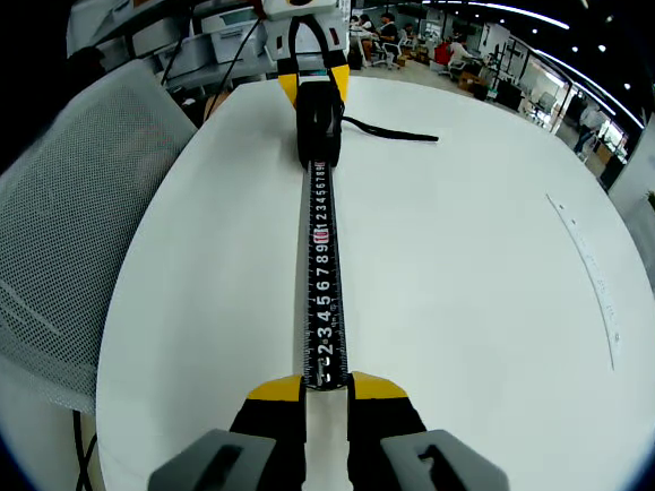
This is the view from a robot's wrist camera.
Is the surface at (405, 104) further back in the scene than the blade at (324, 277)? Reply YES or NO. YES.
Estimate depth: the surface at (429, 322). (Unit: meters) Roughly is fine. 0.15 meters.
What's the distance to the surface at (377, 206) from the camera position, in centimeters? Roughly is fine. 22 centimeters.
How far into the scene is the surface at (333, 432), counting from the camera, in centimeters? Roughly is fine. 11 centimeters.
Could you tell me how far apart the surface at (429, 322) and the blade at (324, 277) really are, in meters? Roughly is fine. 0.08 meters.
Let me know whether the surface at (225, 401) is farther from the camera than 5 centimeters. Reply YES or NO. YES.
